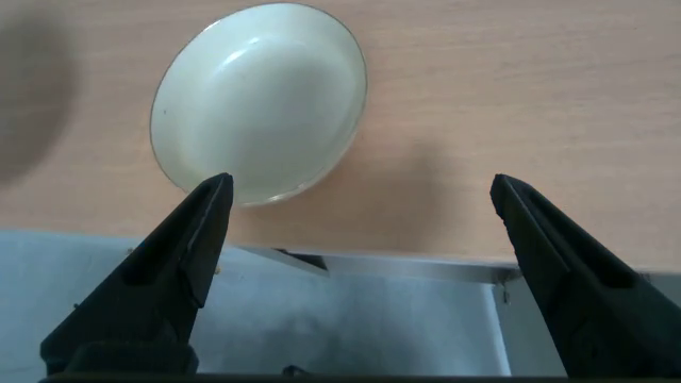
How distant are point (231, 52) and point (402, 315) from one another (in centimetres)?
80.0

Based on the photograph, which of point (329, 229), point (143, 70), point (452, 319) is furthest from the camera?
point (452, 319)

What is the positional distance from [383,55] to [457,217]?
0.415 feet

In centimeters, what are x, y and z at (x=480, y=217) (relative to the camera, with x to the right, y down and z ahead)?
(7.7, 1.5, 19.4)

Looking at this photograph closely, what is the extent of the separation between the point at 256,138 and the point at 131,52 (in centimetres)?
15.4

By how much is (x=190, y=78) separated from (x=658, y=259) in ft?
0.951

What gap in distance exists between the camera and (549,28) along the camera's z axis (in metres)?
0.234

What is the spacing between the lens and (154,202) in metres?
0.231

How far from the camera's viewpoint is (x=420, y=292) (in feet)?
2.934

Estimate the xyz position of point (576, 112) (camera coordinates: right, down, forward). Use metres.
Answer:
(0.140, -0.046, 0.208)

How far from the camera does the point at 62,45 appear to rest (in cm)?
31.2

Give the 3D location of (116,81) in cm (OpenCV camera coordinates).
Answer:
(-18.2, -8.8, 28.2)

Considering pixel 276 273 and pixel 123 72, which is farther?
pixel 276 273

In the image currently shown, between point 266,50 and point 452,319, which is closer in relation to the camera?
point 266,50

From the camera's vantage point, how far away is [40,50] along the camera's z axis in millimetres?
314

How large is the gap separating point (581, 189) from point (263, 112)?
7.90 inches

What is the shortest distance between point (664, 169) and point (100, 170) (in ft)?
1.153

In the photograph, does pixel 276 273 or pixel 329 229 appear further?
pixel 276 273

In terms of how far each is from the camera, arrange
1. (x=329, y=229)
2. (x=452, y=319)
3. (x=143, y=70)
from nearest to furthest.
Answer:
(x=329, y=229) < (x=143, y=70) < (x=452, y=319)

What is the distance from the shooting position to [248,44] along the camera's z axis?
0.811 feet

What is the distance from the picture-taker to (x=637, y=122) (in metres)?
0.200

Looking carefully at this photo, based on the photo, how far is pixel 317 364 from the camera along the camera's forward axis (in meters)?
0.901

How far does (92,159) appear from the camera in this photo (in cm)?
25.5
